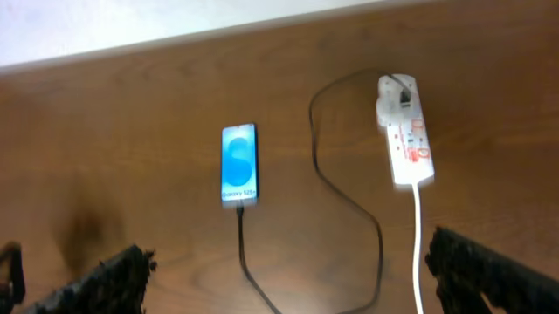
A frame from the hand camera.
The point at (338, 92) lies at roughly 0.576 m from the camera.
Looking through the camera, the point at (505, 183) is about 0.458 m away.
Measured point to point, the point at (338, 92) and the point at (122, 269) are 0.546 m apart.
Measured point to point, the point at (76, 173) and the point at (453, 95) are 0.824 m apart.
